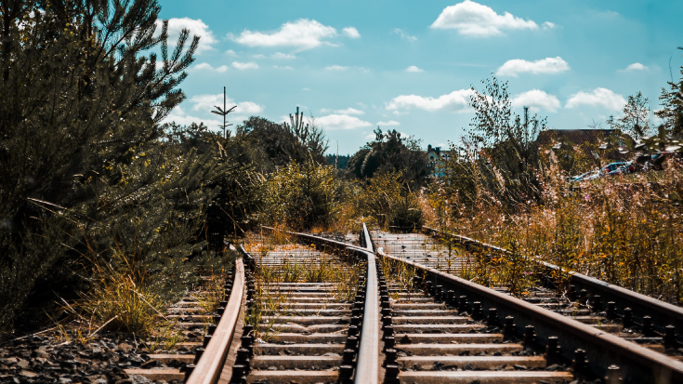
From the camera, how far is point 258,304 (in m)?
4.92

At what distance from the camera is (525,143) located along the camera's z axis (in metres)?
14.4

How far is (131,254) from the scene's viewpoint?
4941mm

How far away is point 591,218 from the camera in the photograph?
246 inches

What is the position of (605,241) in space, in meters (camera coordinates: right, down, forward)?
(2.72, 0.51, 5.61)

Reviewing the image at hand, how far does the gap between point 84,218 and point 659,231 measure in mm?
5284

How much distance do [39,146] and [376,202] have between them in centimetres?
1458

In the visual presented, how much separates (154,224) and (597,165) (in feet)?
16.6

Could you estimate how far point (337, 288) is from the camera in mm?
5980

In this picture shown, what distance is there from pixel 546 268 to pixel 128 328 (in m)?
4.30

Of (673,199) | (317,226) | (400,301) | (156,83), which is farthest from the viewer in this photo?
(317,226)

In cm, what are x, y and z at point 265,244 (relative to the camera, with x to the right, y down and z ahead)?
(-144, 98, 1024)

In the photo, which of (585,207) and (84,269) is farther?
(585,207)

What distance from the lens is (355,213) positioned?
19.0m

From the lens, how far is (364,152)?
64.7m

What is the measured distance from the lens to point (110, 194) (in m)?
4.59

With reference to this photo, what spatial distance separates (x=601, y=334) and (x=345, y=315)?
7.19 feet

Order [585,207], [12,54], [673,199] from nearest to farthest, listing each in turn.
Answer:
[673,199], [12,54], [585,207]

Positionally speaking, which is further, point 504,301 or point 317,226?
point 317,226

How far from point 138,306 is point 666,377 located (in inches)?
141

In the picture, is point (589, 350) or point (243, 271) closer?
point (589, 350)

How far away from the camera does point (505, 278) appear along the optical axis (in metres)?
6.18

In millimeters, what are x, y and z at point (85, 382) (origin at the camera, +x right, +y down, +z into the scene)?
(-1441, 1070, 3051)
